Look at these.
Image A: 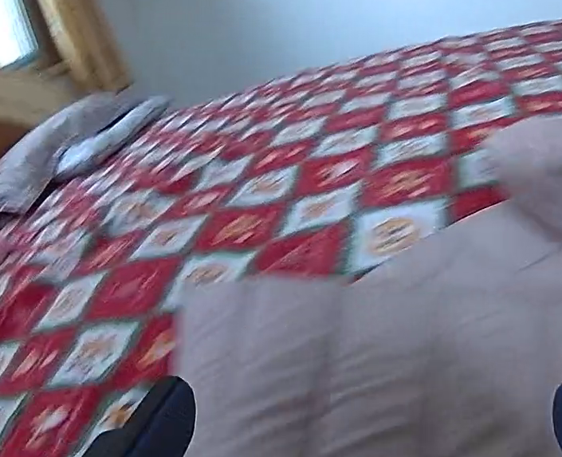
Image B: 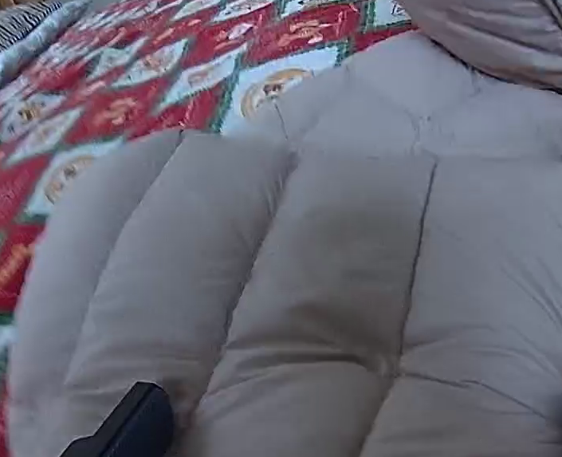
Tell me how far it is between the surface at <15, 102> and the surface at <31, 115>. Around 7.9 inches
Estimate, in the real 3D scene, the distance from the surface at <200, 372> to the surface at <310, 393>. Around 1.1 inches
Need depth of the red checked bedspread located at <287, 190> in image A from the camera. Around 23.8 inches
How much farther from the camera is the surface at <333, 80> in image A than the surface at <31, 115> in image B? 20.7 inches
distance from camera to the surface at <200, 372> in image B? Around 4.5 inches
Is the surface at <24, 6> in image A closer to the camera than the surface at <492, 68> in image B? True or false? False
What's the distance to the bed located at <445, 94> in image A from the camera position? Around 28.2 inches
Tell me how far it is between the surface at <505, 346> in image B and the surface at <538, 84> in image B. Around 5.2 inches
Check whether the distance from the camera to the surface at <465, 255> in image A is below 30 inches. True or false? True
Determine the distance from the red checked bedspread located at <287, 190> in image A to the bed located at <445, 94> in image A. Around 12.4 inches
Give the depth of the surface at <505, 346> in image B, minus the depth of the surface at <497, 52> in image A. -30.8 inches
